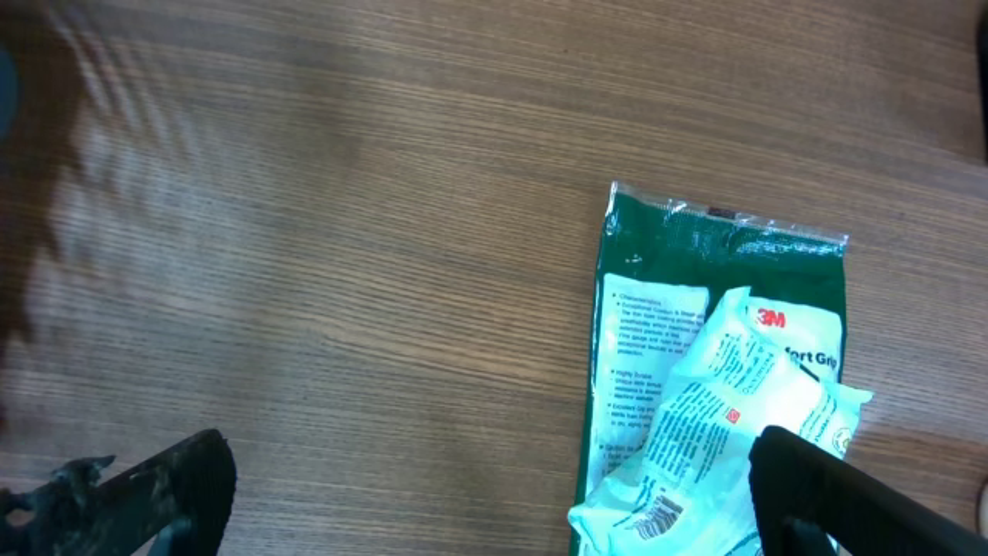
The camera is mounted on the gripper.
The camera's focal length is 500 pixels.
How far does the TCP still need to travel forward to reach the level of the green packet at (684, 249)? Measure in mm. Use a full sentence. Moving straight along its axis, the tool tip reaches the level of the green packet at (684, 249) after 160 mm.
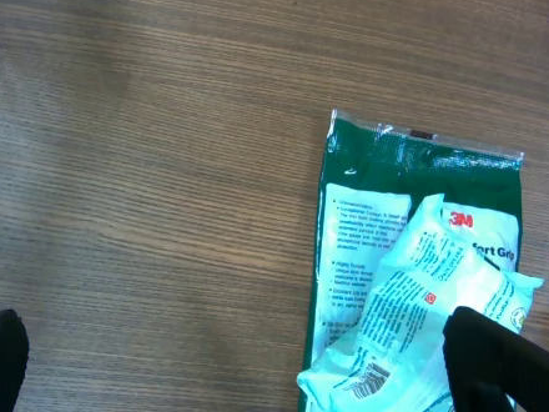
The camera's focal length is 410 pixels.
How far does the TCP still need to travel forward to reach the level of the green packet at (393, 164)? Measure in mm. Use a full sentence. Moving straight along its axis, the tool tip reaches the level of the green packet at (393, 164) after 161 mm.
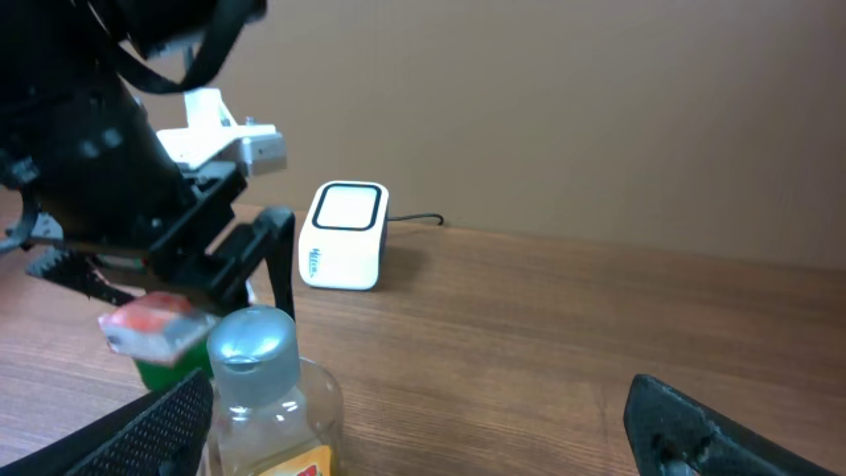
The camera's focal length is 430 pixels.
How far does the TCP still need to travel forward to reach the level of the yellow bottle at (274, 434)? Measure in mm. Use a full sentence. Moving straight along its axis, the tool tip reaches the level of the yellow bottle at (274, 434) after 45 mm.
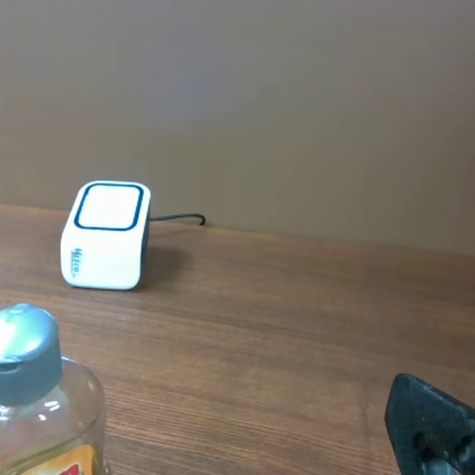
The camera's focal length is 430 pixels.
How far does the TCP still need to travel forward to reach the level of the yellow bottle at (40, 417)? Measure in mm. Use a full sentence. Moving straight along its axis, the tool tip reaches the level of the yellow bottle at (40, 417) after 47 mm.
